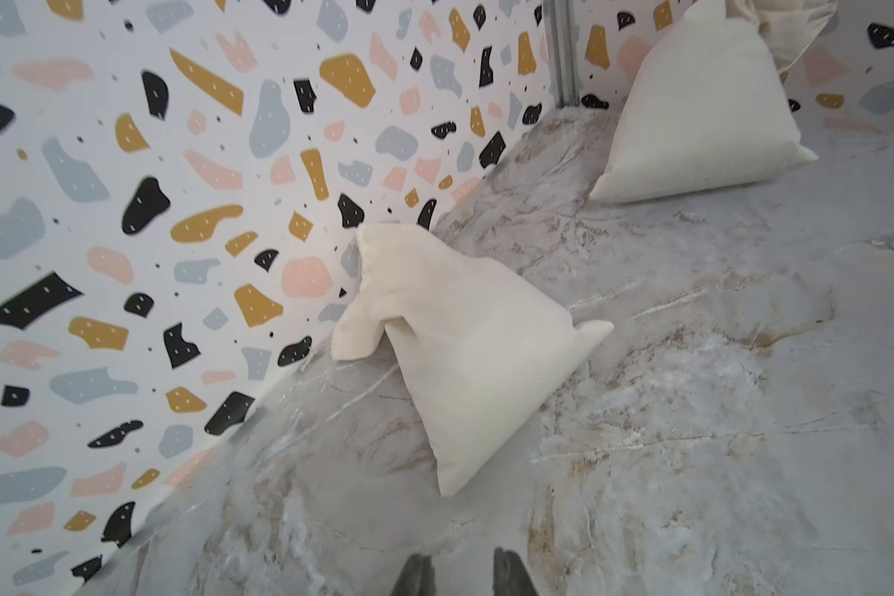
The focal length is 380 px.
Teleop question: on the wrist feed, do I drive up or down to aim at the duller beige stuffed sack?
Up.
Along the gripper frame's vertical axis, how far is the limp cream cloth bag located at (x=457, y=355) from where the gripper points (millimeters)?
Down by 41 millimeters.
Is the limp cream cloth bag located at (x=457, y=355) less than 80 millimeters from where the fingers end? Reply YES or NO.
NO.
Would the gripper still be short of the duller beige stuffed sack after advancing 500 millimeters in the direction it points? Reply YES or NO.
NO.
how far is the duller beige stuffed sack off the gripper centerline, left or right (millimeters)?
Right by 226 millimeters.
